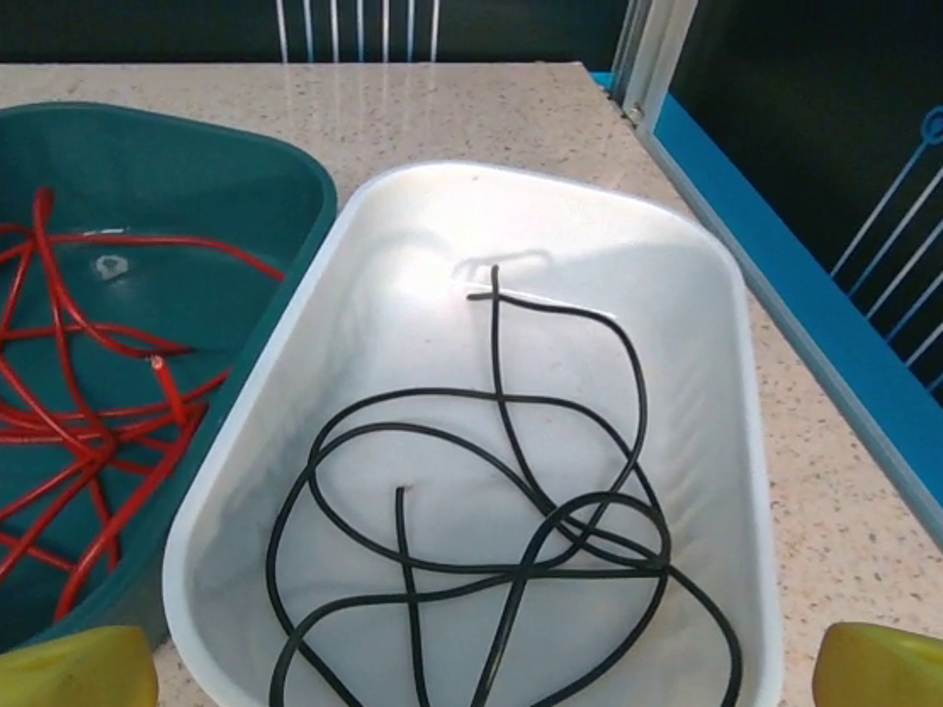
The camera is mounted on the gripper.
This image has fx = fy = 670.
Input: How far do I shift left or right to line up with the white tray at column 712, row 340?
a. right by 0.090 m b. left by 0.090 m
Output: a
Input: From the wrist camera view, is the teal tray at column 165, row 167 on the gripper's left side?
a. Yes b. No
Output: a
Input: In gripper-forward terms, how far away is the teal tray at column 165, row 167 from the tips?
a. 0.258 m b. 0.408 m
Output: a
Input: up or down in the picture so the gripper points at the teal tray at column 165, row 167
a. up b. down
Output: a
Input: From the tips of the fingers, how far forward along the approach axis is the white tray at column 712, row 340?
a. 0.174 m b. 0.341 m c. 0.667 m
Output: a
